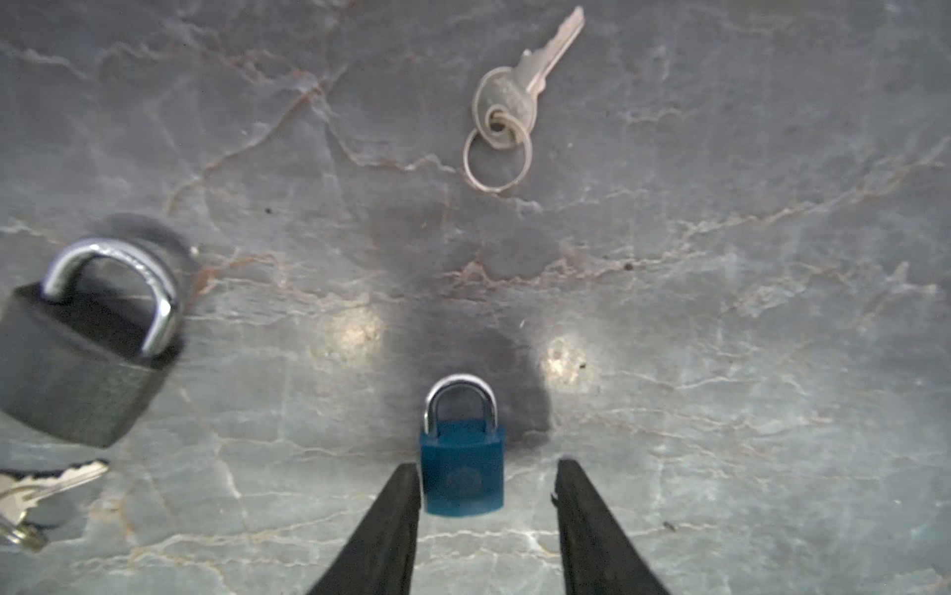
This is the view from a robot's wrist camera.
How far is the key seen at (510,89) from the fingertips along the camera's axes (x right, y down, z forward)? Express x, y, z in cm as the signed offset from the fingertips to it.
(0.7, -9.5, -1.7)
